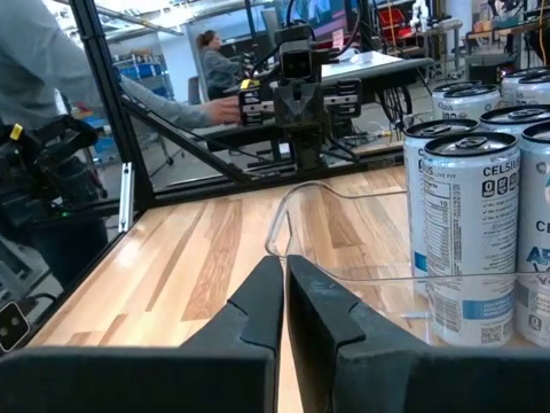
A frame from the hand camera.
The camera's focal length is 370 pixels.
As far as I can tell, the point at column 182, row 77 is 436.7 cm from the camera.
The depth at the point at column 259, row 86 is 58.8 cm.
As far as I can tell, the point at column 375, row 86 is 123.8 cm from the camera.
